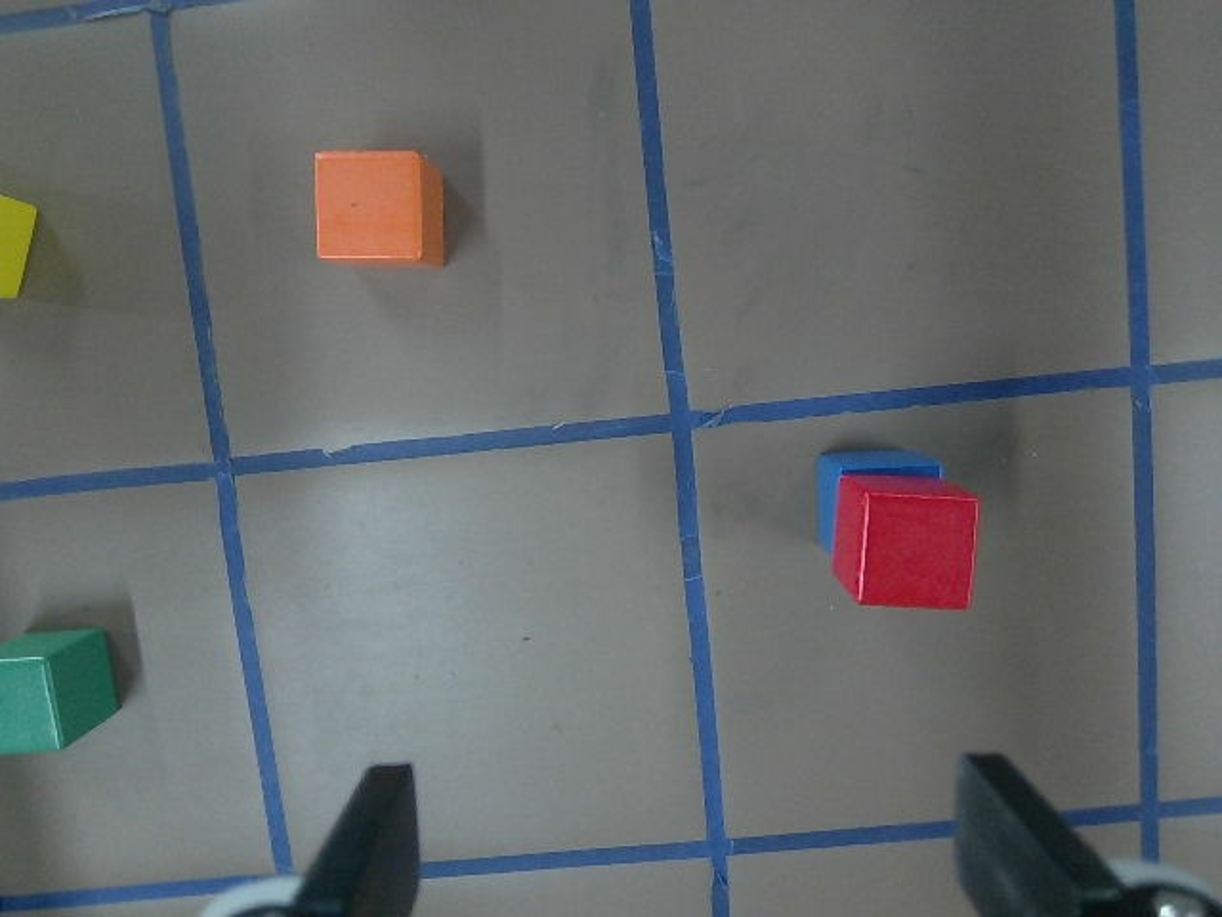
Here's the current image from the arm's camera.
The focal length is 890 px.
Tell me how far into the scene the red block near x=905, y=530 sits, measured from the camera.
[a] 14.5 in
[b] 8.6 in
[a]
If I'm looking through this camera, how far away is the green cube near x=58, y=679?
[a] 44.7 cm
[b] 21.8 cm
[a]
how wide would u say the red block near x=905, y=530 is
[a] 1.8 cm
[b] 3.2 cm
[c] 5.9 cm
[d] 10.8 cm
[c]
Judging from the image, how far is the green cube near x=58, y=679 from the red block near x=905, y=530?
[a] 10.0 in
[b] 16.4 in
[b]
